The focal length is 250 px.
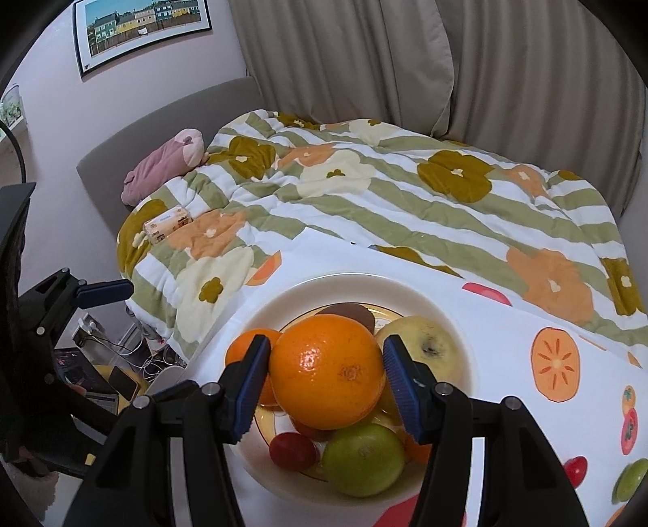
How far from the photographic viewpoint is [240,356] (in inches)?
6.16

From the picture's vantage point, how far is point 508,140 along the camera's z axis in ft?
2.503

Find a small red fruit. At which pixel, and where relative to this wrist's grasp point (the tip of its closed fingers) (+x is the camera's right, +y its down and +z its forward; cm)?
(293,450), offset (-2.2, 8.0, 0.8)

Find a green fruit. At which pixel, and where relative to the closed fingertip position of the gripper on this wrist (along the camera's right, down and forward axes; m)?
(363, 460), offset (0.021, 0.067, -0.018)

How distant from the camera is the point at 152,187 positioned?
721 millimetres

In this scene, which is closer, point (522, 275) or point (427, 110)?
point (522, 275)

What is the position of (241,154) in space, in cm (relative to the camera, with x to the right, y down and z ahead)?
(-33.5, -49.6, 88.1)

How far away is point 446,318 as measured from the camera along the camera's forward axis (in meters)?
0.181

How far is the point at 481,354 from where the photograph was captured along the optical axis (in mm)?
186

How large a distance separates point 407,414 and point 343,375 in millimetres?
34

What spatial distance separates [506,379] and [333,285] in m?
0.187

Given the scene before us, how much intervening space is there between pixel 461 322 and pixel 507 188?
1.956ft

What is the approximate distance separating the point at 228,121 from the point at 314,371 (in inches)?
52.71

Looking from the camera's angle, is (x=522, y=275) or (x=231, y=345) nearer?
(x=231, y=345)

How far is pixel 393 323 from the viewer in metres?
0.161

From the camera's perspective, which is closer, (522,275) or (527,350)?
(527,350)

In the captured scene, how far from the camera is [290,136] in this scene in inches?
39.00

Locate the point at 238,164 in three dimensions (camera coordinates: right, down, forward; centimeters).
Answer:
(-32.1, -42.1, 82.6)

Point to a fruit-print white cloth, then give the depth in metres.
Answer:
(506, 337), 0.190 metres

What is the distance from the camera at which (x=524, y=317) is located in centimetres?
19.9

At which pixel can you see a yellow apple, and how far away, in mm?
(429,345), 140 mm
